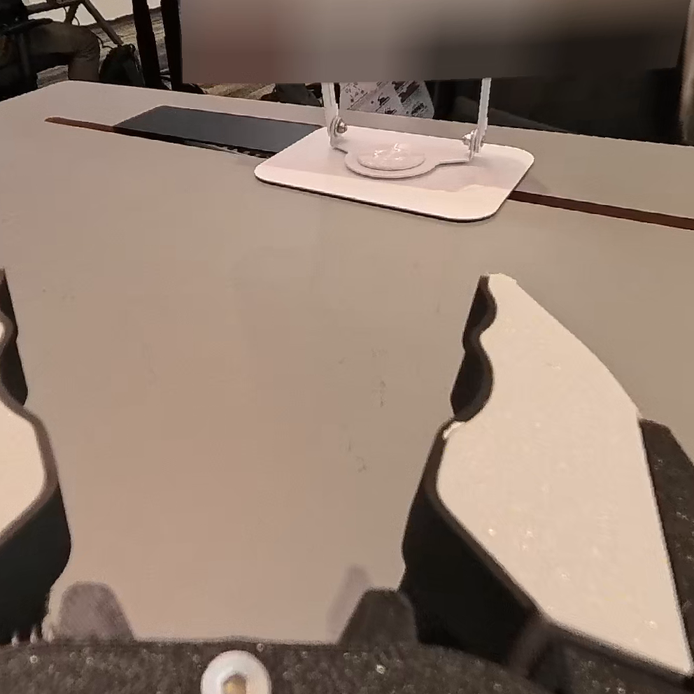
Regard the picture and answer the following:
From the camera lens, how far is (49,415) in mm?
282

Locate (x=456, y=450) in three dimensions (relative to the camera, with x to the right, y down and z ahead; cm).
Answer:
(1.4, 1.4, 8.3)

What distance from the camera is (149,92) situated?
0.780 m

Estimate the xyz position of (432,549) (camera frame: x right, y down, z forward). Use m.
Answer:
(0.009, 0.025, 0.076)

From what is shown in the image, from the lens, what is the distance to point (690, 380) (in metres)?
0.327

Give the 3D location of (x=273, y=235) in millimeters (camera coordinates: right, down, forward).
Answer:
(-61, -91, 439)

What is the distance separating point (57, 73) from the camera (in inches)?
142.86

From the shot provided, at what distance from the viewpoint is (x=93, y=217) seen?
45.9 cm

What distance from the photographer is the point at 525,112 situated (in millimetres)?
1135

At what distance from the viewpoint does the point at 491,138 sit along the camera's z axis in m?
0.601

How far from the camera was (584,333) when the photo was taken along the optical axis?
0.353 meters

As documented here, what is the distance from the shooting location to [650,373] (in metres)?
0.329
